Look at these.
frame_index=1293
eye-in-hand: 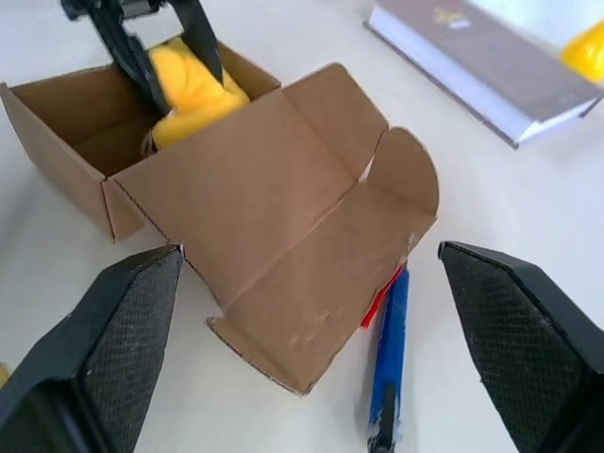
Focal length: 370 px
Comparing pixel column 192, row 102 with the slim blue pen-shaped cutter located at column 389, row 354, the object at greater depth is pixel column 192, row 102.
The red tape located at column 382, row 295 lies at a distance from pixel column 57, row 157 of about 19.1 centimeters.
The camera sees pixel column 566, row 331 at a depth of 5.9 centimeters.
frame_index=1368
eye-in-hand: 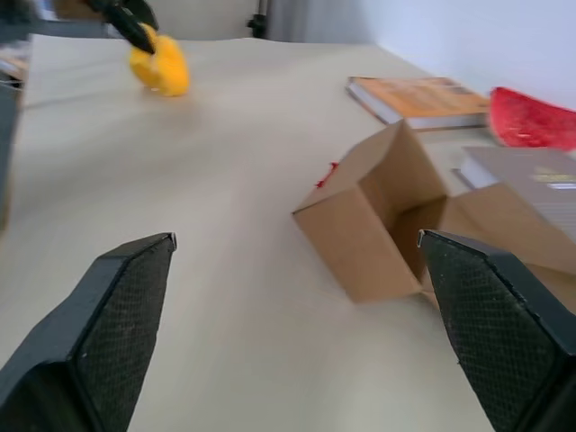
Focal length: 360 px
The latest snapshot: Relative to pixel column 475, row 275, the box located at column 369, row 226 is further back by 13.8 centimeters.
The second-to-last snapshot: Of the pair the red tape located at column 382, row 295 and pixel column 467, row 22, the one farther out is pixel column 467, row 22.
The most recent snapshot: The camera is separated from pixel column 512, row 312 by 6.5 centimeters.
